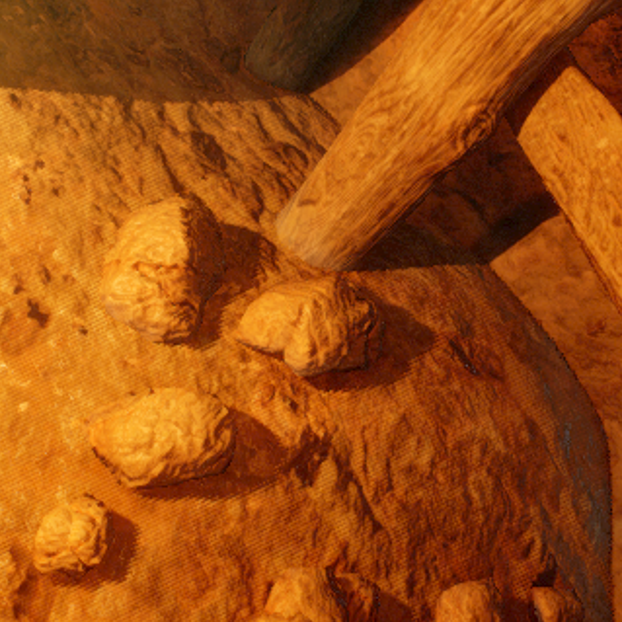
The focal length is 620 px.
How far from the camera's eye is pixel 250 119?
2556 millimetres

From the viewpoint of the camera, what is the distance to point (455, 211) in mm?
2558

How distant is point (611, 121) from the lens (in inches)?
57.2

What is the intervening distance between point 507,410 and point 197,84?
1.74 metres

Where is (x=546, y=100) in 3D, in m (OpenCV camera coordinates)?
(0.65, -0.58, 1.63)

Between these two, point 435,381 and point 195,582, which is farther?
point 435,381

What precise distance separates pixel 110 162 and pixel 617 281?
1526 millimetres

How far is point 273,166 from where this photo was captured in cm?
246

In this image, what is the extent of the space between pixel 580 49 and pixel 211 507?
195 centimetres

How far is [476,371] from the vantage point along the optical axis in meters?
2.10

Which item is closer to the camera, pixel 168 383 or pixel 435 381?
pixel 168 383

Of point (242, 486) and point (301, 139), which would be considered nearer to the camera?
point (242, 486)

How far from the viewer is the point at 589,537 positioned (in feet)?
6.90

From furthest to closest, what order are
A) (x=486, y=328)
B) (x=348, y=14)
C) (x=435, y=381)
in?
(x=348, y=14), (x=486, y=328), (x=435, y=381)

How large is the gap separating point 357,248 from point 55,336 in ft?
3.10

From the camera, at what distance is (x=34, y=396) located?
153cm

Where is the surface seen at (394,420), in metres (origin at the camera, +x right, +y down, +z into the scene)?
(0.25, 0.30, 1.88)

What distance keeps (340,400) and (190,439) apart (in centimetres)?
49

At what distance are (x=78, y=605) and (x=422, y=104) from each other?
1406 mm

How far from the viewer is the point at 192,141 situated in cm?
230

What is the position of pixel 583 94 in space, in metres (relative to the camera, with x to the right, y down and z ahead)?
(0.71, -0.56, 1.53)

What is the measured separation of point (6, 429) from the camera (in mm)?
1469

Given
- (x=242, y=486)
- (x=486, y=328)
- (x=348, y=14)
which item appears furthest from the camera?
(x=348, y=14)
